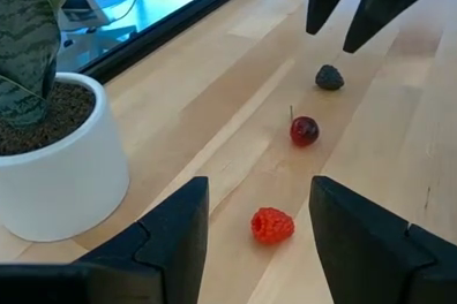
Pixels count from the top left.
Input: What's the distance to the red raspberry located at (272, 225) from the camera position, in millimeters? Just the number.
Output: 229
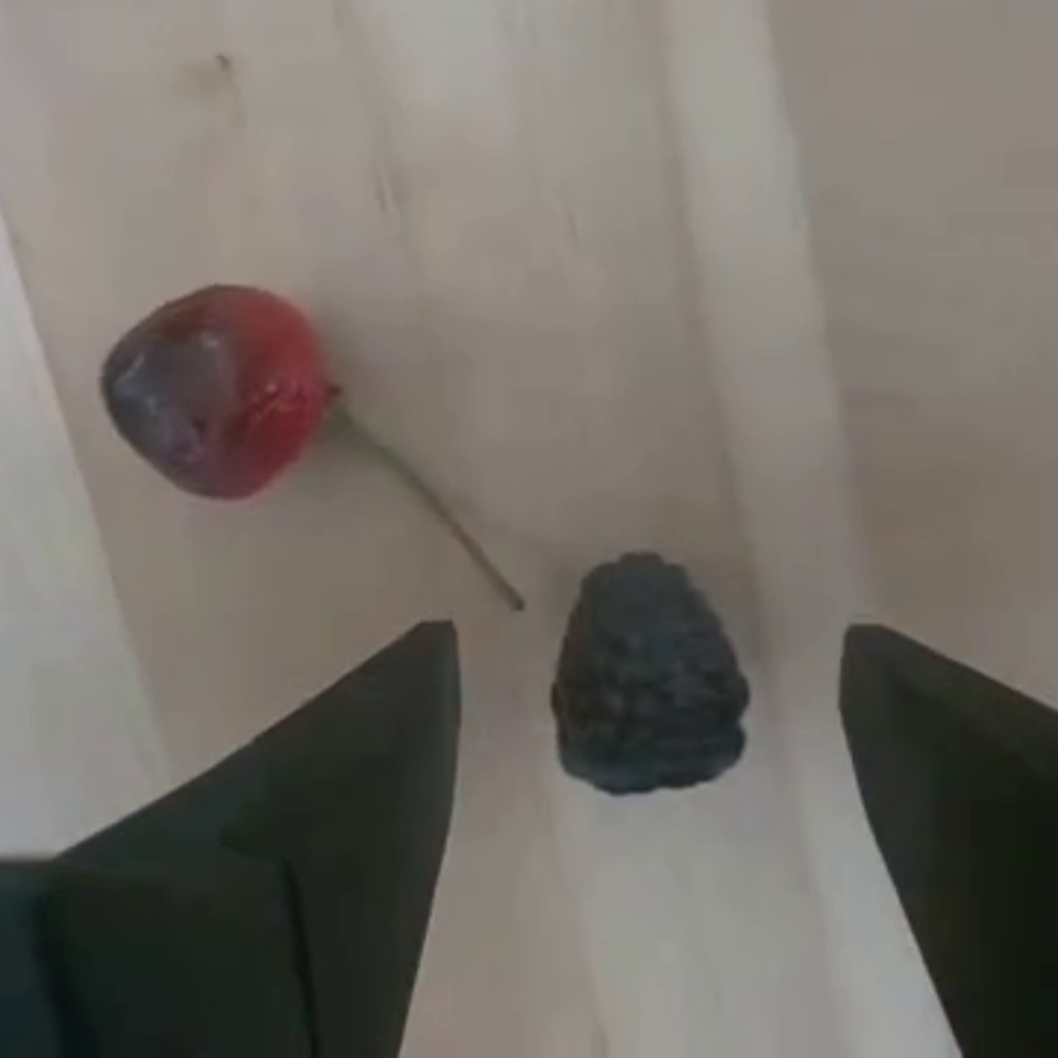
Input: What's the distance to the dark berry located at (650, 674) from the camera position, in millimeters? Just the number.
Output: 109
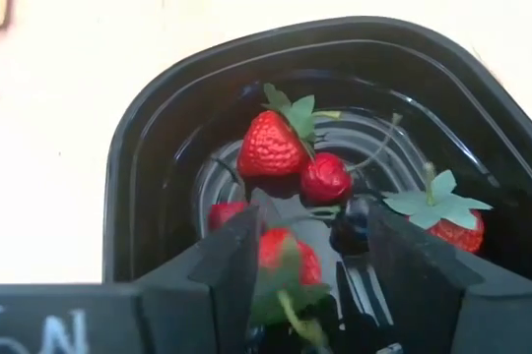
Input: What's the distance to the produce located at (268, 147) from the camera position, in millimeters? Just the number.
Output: 144
